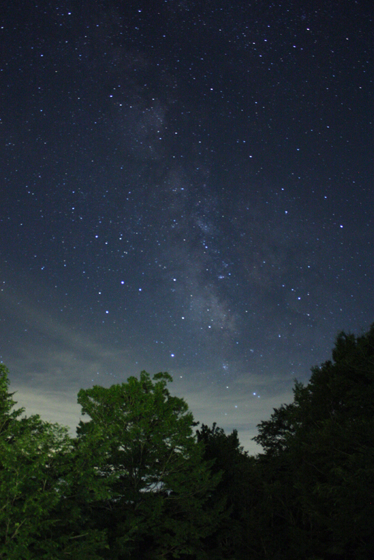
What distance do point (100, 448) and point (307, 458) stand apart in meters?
17.4

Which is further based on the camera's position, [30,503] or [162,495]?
[162,495]

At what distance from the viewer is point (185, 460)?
68.3ft

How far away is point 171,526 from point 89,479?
9412mm

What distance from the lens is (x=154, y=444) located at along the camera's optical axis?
20.7 meters

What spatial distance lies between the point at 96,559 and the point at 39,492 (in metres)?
3.04

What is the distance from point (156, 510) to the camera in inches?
755

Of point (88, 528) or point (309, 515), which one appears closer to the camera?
point (88, 528)

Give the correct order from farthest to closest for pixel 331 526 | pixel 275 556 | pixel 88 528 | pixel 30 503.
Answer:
pixel 275 556 → pixel 331 526 → pixel 88 528 → pixel 30 503

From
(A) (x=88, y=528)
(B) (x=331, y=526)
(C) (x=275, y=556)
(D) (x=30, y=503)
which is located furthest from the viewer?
(C) (x=275, y=556)

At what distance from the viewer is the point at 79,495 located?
42.5 ft

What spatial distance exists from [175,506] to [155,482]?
1.92 m

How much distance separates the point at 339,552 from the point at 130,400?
13227 mm

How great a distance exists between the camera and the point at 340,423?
72.0 ft

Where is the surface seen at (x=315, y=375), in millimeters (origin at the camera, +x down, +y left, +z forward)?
(7350, -9874, 28693)

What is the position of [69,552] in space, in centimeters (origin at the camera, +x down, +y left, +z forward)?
(888, 383, 1218)

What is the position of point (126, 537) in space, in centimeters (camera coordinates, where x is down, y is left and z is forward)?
(1078, 254, 1564)

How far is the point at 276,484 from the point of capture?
26573mm

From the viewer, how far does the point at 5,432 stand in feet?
45.1

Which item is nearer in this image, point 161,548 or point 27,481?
point 27,481

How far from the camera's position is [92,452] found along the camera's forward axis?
1361 cm

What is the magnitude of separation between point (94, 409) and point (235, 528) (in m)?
12.9

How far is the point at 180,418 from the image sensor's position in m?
21.7
